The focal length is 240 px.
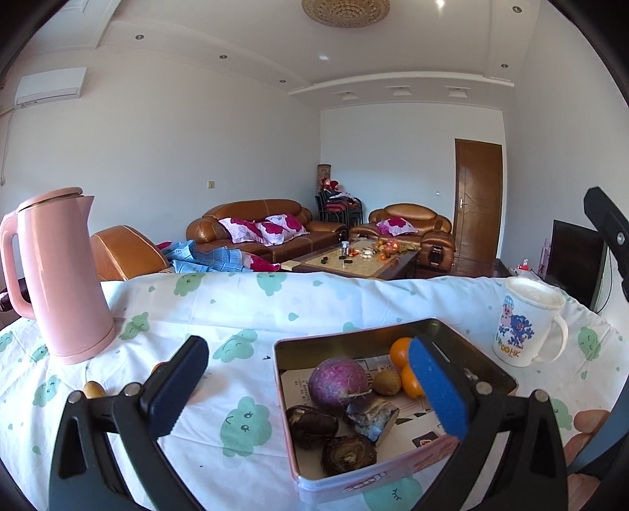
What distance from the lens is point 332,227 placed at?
3575 mm

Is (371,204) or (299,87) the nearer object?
(299,87)

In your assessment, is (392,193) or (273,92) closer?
(273,92)

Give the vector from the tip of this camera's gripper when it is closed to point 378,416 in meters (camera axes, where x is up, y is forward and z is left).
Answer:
(-0.073, 0.015, -0.052)

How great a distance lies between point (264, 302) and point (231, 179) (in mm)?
2990

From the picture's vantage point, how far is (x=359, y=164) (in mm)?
4131

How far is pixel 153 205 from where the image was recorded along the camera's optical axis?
2.084 metres

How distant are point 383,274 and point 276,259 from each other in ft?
3.770

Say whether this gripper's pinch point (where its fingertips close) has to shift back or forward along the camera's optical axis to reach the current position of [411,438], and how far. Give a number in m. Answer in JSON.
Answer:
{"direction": "forward", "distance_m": 0.021}

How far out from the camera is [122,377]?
19.7cm

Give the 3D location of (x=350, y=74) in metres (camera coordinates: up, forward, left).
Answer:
(2.967, 2.731, -0.653)

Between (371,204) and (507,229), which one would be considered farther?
(371,204)

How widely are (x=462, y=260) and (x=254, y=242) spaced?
11.356 ft

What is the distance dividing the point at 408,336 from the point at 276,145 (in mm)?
3838

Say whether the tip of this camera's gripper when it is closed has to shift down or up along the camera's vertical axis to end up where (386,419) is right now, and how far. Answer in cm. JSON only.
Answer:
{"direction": "down", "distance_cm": 7.3}

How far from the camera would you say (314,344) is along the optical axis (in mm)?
237

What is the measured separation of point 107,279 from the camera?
0.982m

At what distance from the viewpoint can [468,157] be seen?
311.2 centimetres

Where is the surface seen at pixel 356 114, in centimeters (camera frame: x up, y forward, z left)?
(297.5, 388.3, -94.0)

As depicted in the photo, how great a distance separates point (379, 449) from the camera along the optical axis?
14.7cm

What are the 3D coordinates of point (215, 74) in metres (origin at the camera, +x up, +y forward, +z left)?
(2.543, 2.203, 1.201)

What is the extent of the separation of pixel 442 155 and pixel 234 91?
136.11 inches

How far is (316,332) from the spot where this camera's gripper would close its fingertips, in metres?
0.185

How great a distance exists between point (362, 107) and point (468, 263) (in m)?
3.453

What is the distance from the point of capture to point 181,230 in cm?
242.4
